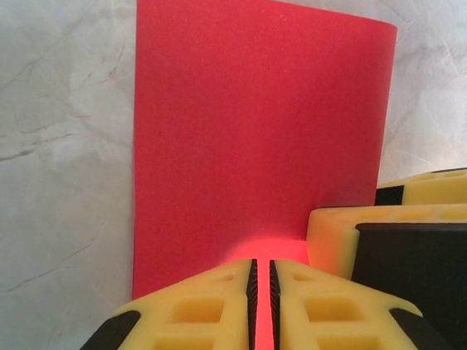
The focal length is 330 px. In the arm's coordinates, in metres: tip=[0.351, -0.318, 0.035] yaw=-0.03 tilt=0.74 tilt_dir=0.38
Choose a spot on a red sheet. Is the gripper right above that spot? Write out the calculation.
Red sheet: pixel (249, 118)
Going straight down, the gripper lands at: (235, 257)
Offset right in the picture ≈ 0.006 m
Offset up in the picture ≈ 0.043 m
Picture right, in the arm's axes = (cos(yaw), sin(yaw)) = (cos(-0.03), sin(-0.03)) = (1.000, -0.030)
Picture up, in the arm's axes = (-sin(yaw), cos(yaw)) = (0.030, 1.000)
Move = offset right · picture right + offset up · picture up = 0.006 · (1.000, -0.030) + 0.043 · (0.030, 1.000) = (0.007, 0.043) m
New position = tip + move = (0.351, -0.318) + (0.007, 0.043) = (0.358, -0.275) m
Length of the move = √(0.007² + 0.043²) = 0.044 m
Lined up (within 0.02 m)? 0.044 ≥ 0.02, so no
